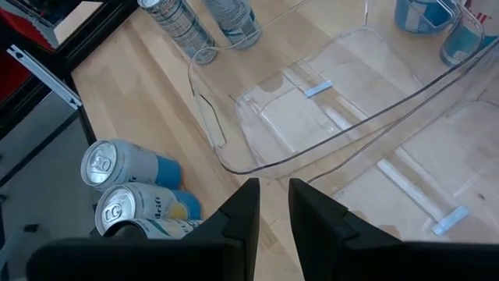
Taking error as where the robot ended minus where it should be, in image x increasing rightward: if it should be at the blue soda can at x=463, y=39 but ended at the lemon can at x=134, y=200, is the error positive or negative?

negative

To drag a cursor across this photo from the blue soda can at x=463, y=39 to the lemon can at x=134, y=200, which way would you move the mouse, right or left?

left

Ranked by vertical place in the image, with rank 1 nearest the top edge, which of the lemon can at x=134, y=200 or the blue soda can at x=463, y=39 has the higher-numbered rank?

the lemon can

